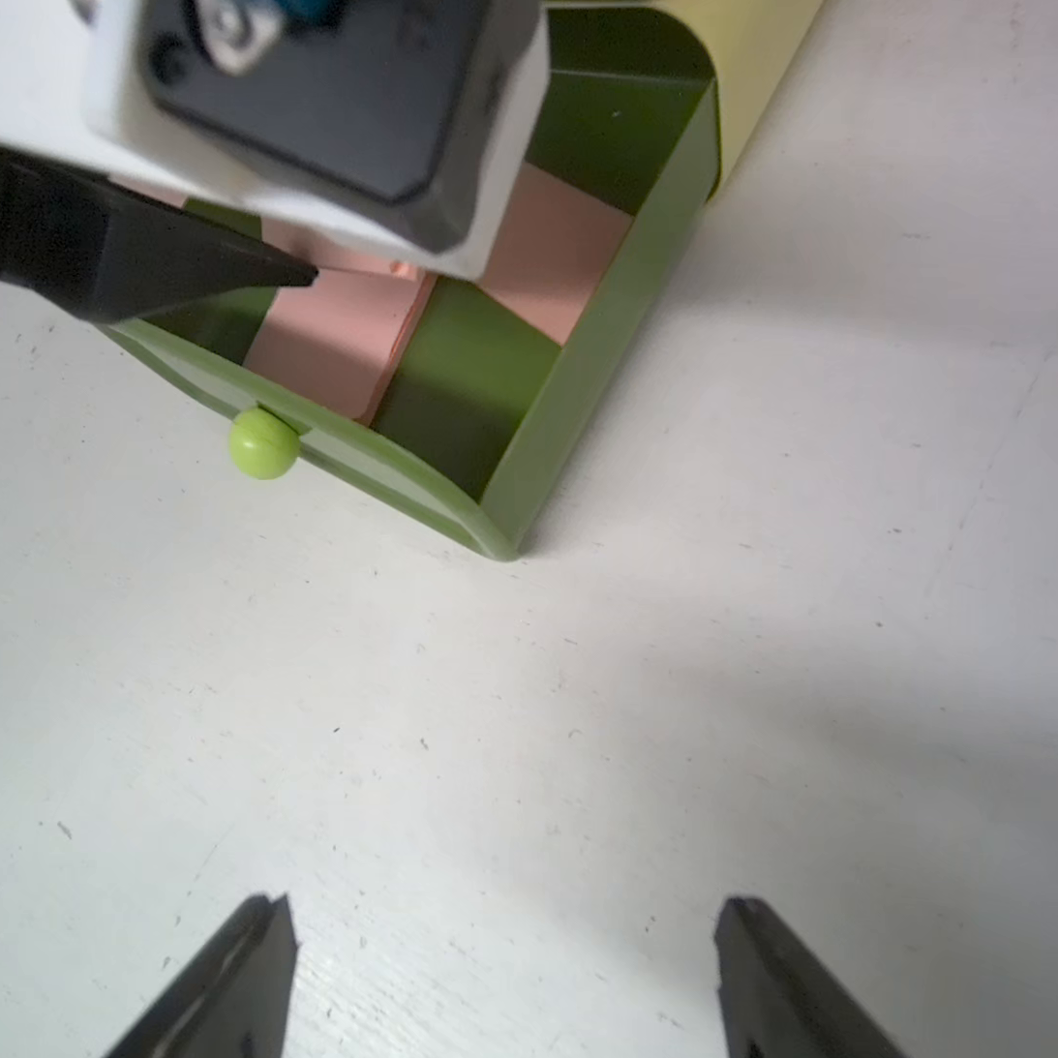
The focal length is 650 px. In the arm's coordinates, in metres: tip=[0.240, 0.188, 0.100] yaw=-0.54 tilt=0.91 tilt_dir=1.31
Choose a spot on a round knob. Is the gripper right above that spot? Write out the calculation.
Round knob: at (266, 446)
Where the gripper would land: (611, 899)
Gap right in the picture: about -0.100 m
Gap up in the picture: about 0.128 m
Picture right, in the arm's axes = (cos(yaw), sin(yaw)) = (cos(-0.54), sin(-0.54)) = (0.858, -0.514)
Picture up, in the arm's axes = (-sin(yaw), cos(yaw)) = (0.514, 0.858)
Move = gap right * picture right + gap up * picture up = -0.100 * (0.858, -0.514) + 0.128 * (0.514, 0.858) = (-0.020, 0.161) m
Target = tip + move = (0.240, 0.188) + (-0.020, 0.161) = (0.220, 0.349) m
Length of the move = sqrt((-0.020)^2 + 0.161^2) = 0.162 m
Lined up (within 0.02 m)? 0.162 >= 0.02, so no
